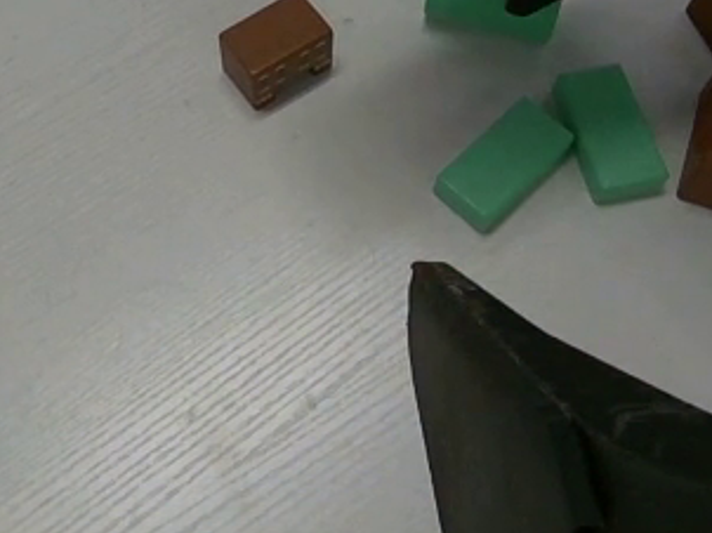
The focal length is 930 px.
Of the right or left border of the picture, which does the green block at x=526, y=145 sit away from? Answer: left
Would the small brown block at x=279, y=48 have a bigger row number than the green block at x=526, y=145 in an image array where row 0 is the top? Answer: no
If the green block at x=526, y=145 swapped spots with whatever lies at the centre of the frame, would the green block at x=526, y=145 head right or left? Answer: left
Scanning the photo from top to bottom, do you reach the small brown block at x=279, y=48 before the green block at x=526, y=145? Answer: yes
